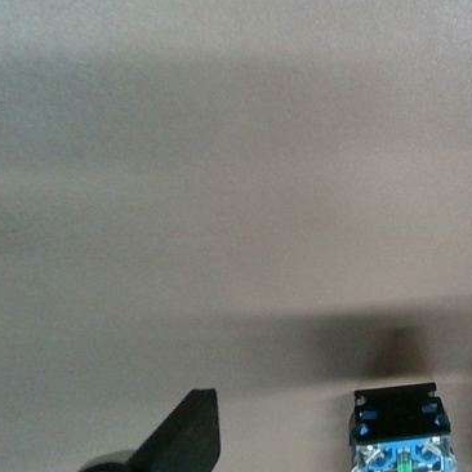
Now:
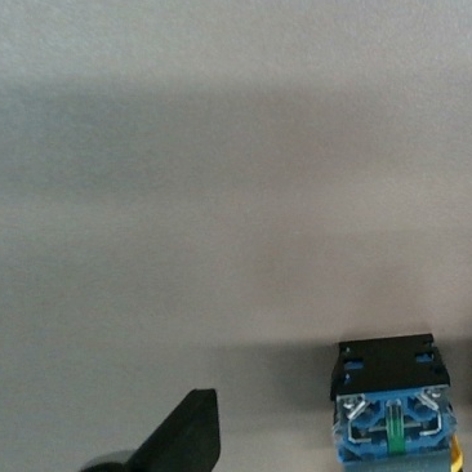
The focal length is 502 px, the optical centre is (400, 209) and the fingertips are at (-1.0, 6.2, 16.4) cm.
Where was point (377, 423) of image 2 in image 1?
[389, 466]
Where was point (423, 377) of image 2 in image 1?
[428, 427]
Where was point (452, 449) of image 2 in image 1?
out of view
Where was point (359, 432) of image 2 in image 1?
out of view
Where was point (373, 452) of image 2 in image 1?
out of view
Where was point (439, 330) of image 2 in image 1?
[441, 381]
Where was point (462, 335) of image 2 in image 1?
[461, 385]
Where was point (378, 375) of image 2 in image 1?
[390, 426]
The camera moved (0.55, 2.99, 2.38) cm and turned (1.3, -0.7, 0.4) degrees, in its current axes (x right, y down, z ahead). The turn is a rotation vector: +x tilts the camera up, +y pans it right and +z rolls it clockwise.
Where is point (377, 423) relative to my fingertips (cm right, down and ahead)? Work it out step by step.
Same point in image 1: (389, 466)
Lens distortion: small
Without the rotation = (389, 466) rotated by (-1.3, 0.7, -0.4) degrees = (397, 481)
Parallax in y = 481 − 423 = 58 px
Pixels from centre = 481 − 209 = 272 px
Depth = (focal length × move down − pixels from centre × move ahead) ÷ parallax = (502 × 2.99 − 272 × 2.38) ÷ 58 = (1500.98 − 647.36) ÷ 58 = 853.62 ÷ 58 = 14.7 cm
Right of the camera = (x − centre x) × depth ÷ focal length = (377 − 400) × 14.7 ÷ 502 = -0.7 cm
Down from the camera = (y − centre y) × depth ÷ focal length = (423 − 209) × 14.7 ÷ 502 = 6.3 cm
Offset = (right, down, depth) − fingertips = (-0.7, 6.3, 14.7) − (-1.0, 6.2, 16.4) = (0.3, 0.1, -1.7) cm
Would closing now pinch that exact spot? yes
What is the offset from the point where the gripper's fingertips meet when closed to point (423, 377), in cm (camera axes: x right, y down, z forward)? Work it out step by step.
Same point in image 1: (428, 427)
Lens distortion: small
Without the rotation = (428, 427) rotated by (-1.3, 0.7, -0.4) degrees = (436, 441)
Parallax in y = 441 − 377 = 64 px
Pixels from centre = 441 − 209 = 232 px
Depth = (focal length × move down − pixels from centre × move ahead) ÷ parallax = (502 × 2.99 − 232 × 2.38) ÷ 64 = (1500.98 − 552.16) ÷ 64 = 948.82 ÷ 64 = 14.8 cm
Right of the camera = (x − centre x) × depth ÷ focal length = (423 − 400) × 14.8 ÷ 502 = 0.7 cm
Down from the camera = (y − centre y) × depth ÷ focal length = (377 − 209) × 14.8 ÷ 502 = 5.0 cm
Offset = (right, down, depth) − fingertips = (0.7, 5.0, 14.8) − (-1.0, 6.2, 16.4) = (1.7, -1.2, -1.6) cm
Would closing now pinch that exact spot? maybe
